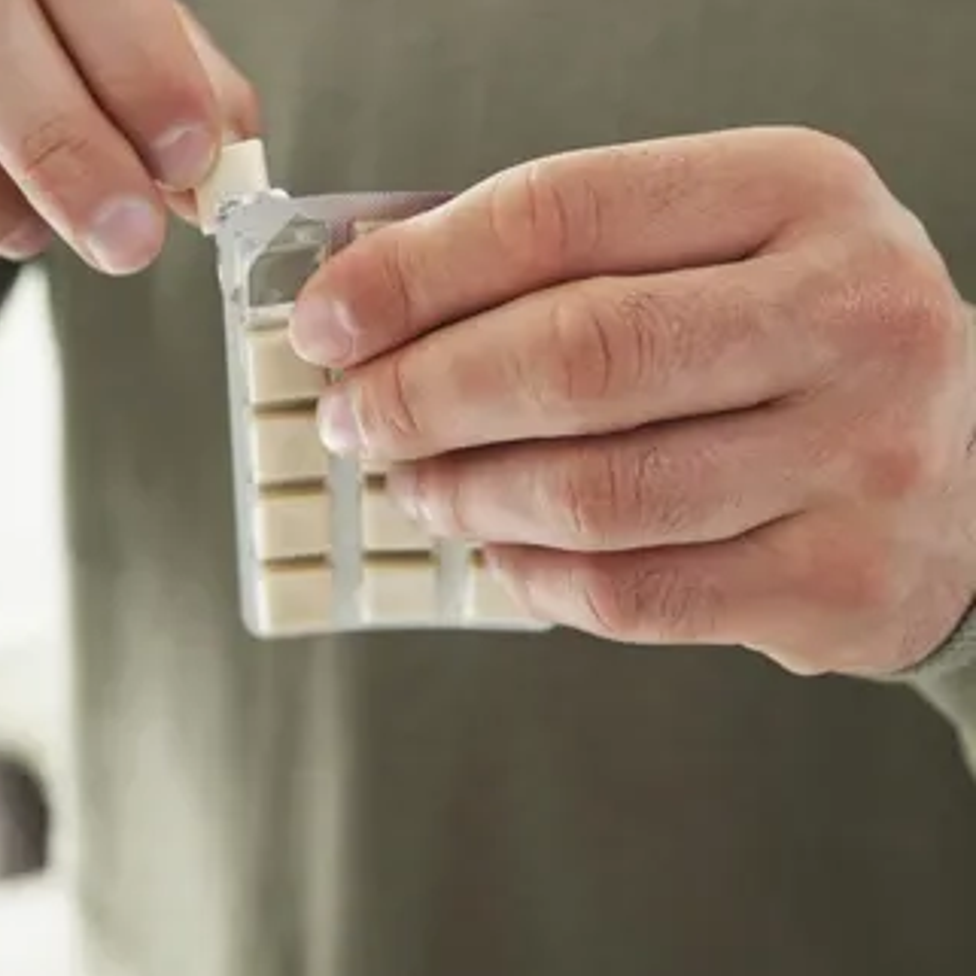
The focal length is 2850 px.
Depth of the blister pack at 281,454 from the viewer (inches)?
18.9 in
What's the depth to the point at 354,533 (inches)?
19.3 in
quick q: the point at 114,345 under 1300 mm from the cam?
yes
